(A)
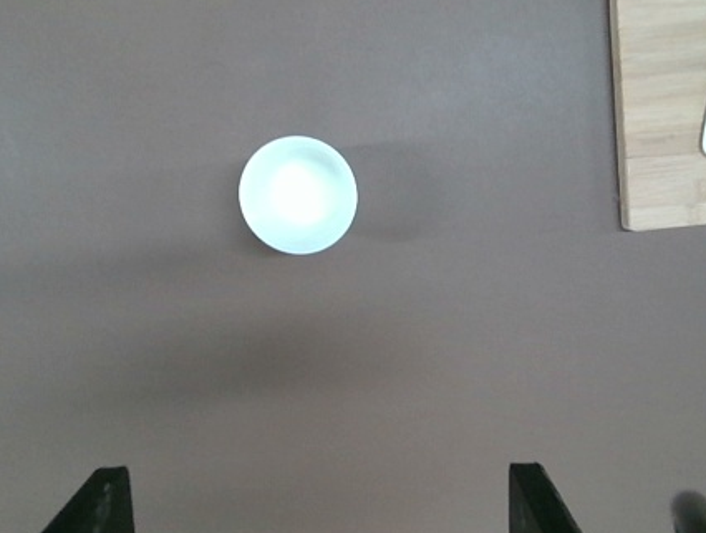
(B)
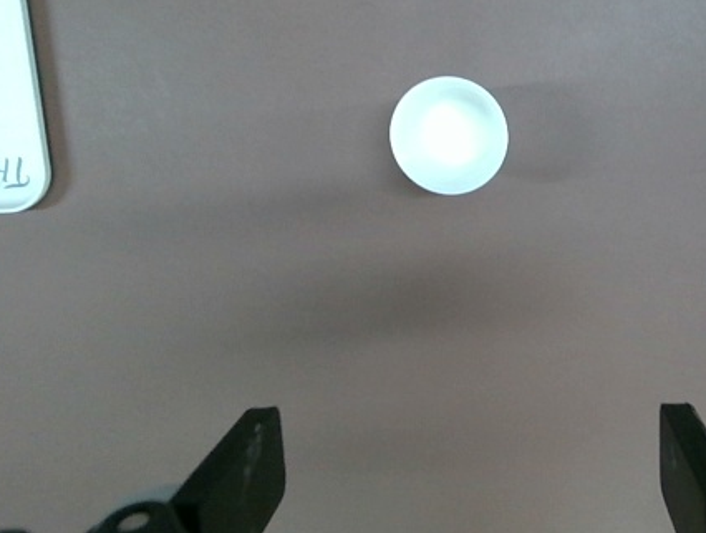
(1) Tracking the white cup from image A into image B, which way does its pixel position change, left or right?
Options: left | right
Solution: right
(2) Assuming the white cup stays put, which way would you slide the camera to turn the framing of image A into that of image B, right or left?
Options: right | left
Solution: left
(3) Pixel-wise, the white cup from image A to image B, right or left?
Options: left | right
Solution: right
